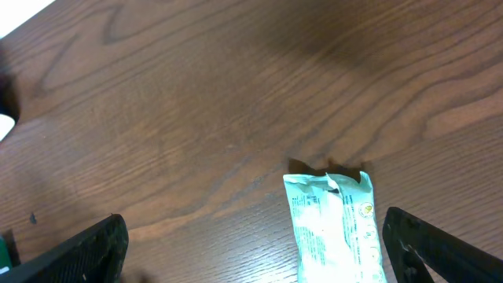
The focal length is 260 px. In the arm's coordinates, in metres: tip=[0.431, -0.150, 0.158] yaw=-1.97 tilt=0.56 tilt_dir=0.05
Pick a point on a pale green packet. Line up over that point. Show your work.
Pale green packet: pixel (331, 201)
Going straight down, the gripper lands at: (291, 189)
Error right in the picture ≈ 0.035 m
Error up in the picture ≈ -0.008 m
Picture right, in the arm's axes = (cos(yaw), sin(yaw)) = (cos(-1.97), sin(-1.97)) = (-0.389, -0.921)
Picture up, in the arm's axes = (-sin(yaw), cos(yaw)) = (0.921, -0.389)
Move = error right × picture right + error up × picture up = 0.035 × (-0.389, -0.921) + (-0.008) × (0.921, -0.389) = (-0.021, -0.029) m
New position = tip + move = (0.431, -0.150) + (-0.021, -0.029) = (0.410, -0.179) m
Distance to move = √((-0.021)² + (-0.029)²) = 0.036 m
Lined up before the move (within 0.02 m)? 0.036 ≥ 0.02, so no
